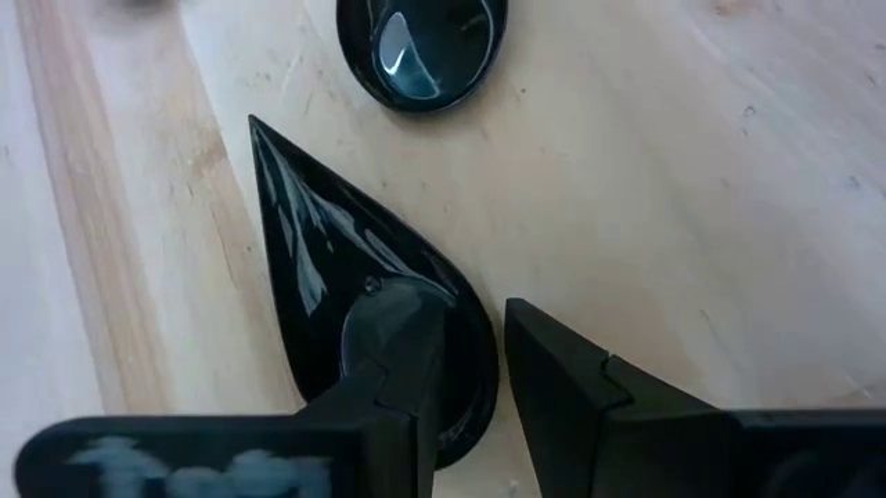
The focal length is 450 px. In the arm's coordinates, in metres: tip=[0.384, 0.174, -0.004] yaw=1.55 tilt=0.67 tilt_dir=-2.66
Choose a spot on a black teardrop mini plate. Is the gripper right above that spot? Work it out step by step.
Black teardrop mini plate: at (332, 235)
Spot straight below the gripper: (483, 323)
Error right in the picture ≈ -0.034 m
Error up in the picture ≈ 0.022 m
Picture right, in the arm's axes = (cos(yaw), sin(yaw)) = (cos(1.55), sin(1.55)) = (0.021, 1.000)
Picture up, in the arm's axes = (-sin(yaw), cos(yaw)) = (-1.000, 0.021)
Move = error right × picture right + error up × picture up = -0.034 × (0.021, 1.000) + 0.022 × (-1.000, 0.021) = (-0.023, -0.034) m
Goal = tip + move = (0.384, 0.174) + (-0.023, -0.034) = (0.361, 0.140) m
Length of the move = √((-0.023)² + (-0.034)²) = 0.041 m
Lined up (within 0.02 m)? 0.041 ≥ 0.02, so no
